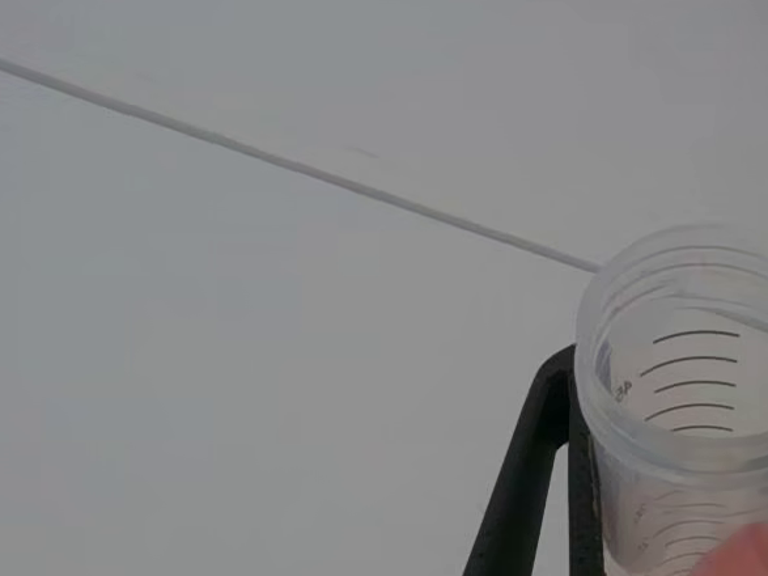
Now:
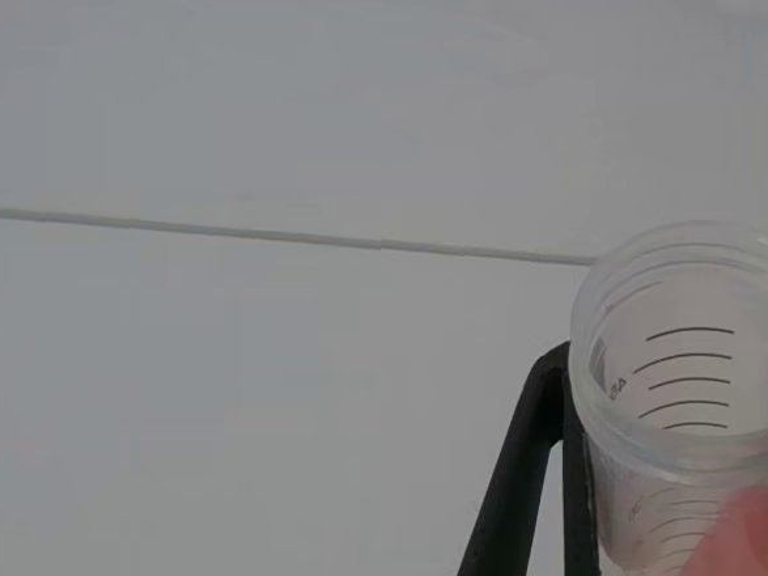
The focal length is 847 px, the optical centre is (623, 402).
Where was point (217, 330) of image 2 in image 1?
[279, 273]
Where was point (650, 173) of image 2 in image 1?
[750, 220]
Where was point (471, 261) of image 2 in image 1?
[552, 265]
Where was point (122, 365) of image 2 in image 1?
[172, 286]
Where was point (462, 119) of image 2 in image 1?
[574, 119]
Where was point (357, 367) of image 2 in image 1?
[413, 347]
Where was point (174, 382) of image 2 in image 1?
[222, 317]
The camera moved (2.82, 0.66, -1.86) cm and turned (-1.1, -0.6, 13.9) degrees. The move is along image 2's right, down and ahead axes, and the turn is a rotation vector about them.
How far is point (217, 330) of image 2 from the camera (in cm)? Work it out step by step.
Same point in image 1: (279, 273)
Lens distortion: small
Without the rotation = (279, 273) rotated by (1.1, 0.6, -13.9) degrees = (266, 342)
Disparity in x = 266 − 217 = 49 px
Pixels from centre = 266 − 623 = -357 px
Depth = (focal length × move right − pixels from centre × move ahead) ÷ disparity = (847 × 2.82 − (-357) × (-1.86)) ÷ 49 = (2388.54 − 664.02) ÷ 49 = 1724.52 ÷ 49 = 35.2 cm
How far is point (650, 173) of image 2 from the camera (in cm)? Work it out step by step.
Same point in image 1: (750, 220)
Lens distortion: small
Without the rotation = (750, 220) rotated by (1.1, 0.6, -13.9) degrees = (710, 176)
Disparity in x = 710 − 650 = 60 px
Pixels from centre = 710 − 623 = 87 px
Depth = (focal length × move right − pixels from centre × move ahead) ÷ disparity = (847 × 2.82 − 87 × (-1.86)) ÷ 60 = (2388.54 − (-161.82)) ÷ 60 = 2550.36 ÷ 60 = 42.5 cm
